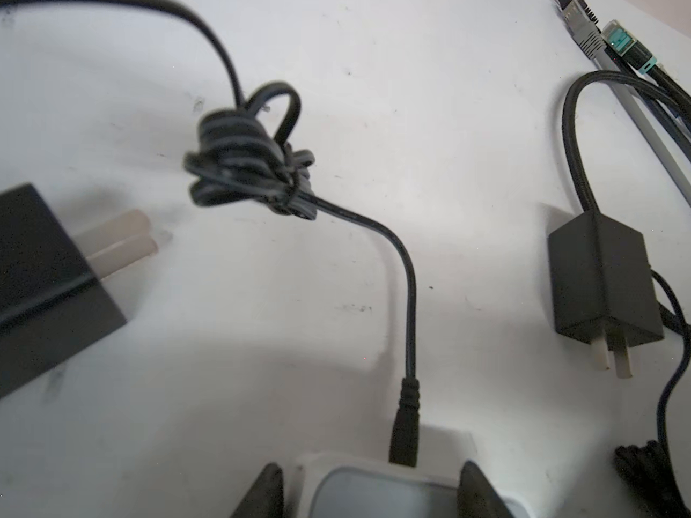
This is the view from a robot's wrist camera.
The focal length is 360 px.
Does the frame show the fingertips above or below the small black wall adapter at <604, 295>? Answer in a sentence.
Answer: In the frame, the fingertips are below the small black wall adapter at <604, 295>.
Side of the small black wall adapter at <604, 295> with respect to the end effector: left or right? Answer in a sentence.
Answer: Relative to my fingers, the small black wall adapter at <604, 295> is on my right.
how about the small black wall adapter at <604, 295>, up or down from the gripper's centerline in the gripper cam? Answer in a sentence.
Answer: In the wrist camera image, pointing straight at the small black wall adapter at <604, 295> requires the gripper to move up.
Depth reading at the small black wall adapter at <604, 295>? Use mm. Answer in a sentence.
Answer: The camera is separated from the small black wall adapter at <604, 295> by 144 mm.
